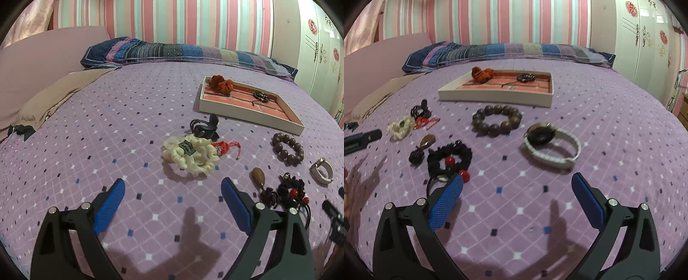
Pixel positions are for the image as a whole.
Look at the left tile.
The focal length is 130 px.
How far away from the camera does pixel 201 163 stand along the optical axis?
195mm

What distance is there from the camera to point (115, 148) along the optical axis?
22.0 centimetres

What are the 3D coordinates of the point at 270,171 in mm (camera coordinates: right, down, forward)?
(174, 53, 182)

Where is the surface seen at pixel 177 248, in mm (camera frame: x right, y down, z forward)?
(6, 116, 110)

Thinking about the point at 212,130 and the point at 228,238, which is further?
the point at 212,130

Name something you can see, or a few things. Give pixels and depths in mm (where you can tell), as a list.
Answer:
- patchwork pillow [172, 52]: 906 mm
- red cord [226, 146]
- cream scrunchie [190, 156]
- tan pillow [62, 95]: 442 mm

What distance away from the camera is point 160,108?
332 mm

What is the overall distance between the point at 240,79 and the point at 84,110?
73.4 centimetres

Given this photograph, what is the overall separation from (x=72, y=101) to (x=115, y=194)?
1.788 ft

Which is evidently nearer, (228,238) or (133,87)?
(228,238)

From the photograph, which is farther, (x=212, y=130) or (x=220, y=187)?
(x=212, y=130)

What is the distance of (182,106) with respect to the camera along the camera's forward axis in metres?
0.345

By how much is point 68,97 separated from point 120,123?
44.8 centimetres

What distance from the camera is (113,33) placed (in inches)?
47.47

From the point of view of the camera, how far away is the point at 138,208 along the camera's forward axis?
14.5 cm

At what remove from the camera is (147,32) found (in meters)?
1.234

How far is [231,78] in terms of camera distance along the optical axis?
22.92 inches

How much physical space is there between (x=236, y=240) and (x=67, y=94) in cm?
75.4
